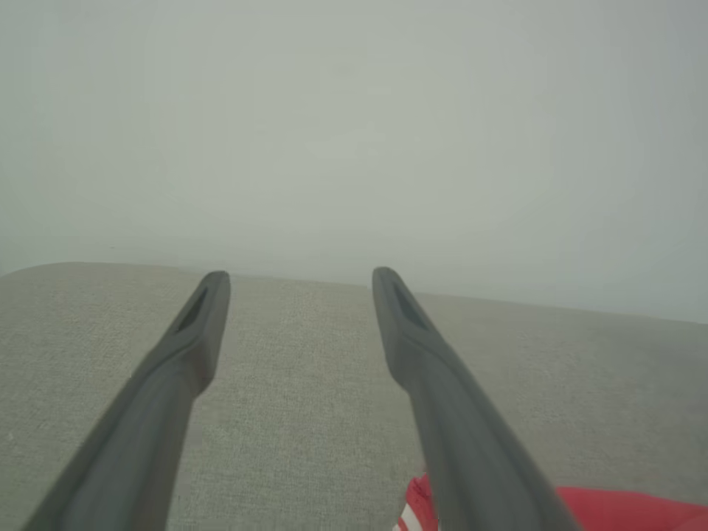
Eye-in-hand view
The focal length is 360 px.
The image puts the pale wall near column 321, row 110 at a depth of fifty-four centimetres.
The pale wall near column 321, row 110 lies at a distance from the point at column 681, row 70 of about fifty-three centimetres.
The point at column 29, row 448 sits twenty centimetres from the camera.
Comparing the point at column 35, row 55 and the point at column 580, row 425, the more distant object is the point at column 35, row 55.
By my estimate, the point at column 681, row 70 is fifty-four centimetres from the camera.
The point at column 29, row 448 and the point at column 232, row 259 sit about forty-five centimetres from each other.
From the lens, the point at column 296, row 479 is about twenty-two centimetres away.
